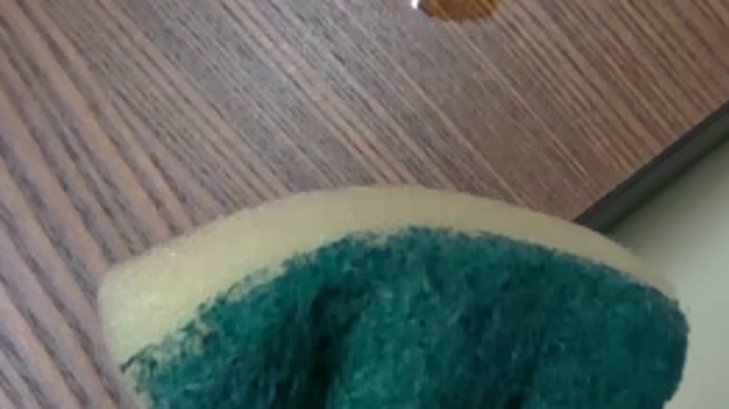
The spot at 293,107 sits twenty-one centimetres from the camera.
The 3D distance between the spot at 543,1 and the spot at 585,159 comes to four centimetres.
The spot at 279,20 lies at roughly twenty-one centimetres from the camera.
Between the spot at 143,237 and the spot at 293,107, the distance is five centimetres.
